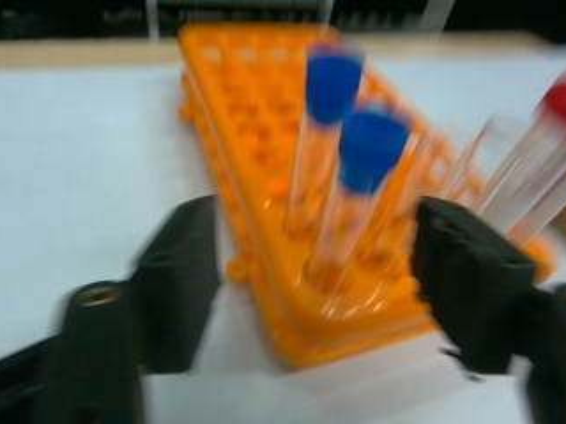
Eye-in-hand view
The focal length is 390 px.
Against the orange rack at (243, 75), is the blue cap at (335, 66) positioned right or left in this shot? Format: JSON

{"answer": "right"}

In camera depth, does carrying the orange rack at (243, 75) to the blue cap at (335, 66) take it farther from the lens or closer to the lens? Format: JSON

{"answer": "closer"}

